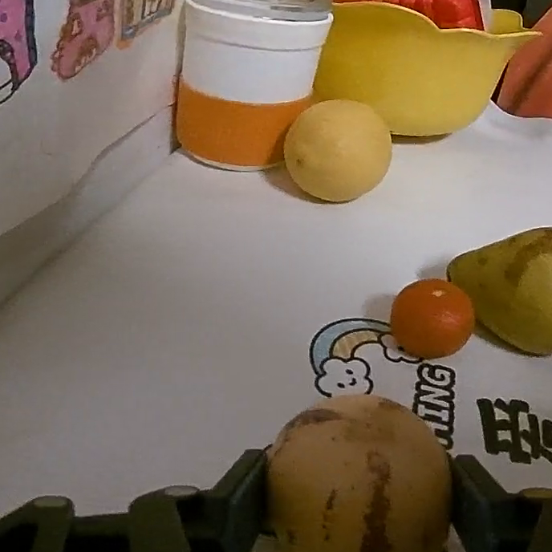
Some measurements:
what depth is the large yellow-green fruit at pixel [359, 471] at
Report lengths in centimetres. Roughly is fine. Around 13 cm
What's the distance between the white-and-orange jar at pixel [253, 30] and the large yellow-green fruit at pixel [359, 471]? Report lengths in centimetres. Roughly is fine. Around 24 cm
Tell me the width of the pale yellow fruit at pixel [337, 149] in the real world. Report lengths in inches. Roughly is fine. Around 2 in
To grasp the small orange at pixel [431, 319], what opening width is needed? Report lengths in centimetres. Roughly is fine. Around 3 cm
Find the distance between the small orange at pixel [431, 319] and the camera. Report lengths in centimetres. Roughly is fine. Around 22 cm
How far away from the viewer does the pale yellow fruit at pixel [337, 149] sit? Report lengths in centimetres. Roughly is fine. Around 29 cm
